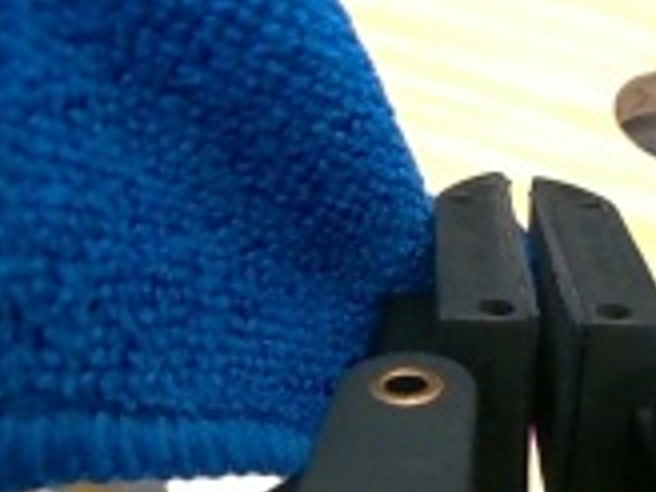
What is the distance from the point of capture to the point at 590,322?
0.076 metres

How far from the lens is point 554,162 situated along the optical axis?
0.229 m

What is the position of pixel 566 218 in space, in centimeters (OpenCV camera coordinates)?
(2.8, -0.3, 10.0)

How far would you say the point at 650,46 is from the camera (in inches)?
10.48

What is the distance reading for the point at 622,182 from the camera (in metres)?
0.223

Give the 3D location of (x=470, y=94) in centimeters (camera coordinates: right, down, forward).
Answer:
(4.2, -4.5, 25.1)

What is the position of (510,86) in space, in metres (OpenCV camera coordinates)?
(0.055, -0.048, 0.253)

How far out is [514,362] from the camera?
8.0 cm

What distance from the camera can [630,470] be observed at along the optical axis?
0.262 feet

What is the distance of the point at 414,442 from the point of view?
0.065 m

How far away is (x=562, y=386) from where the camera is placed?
0.081 meters

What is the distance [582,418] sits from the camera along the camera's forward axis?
0.079 metres
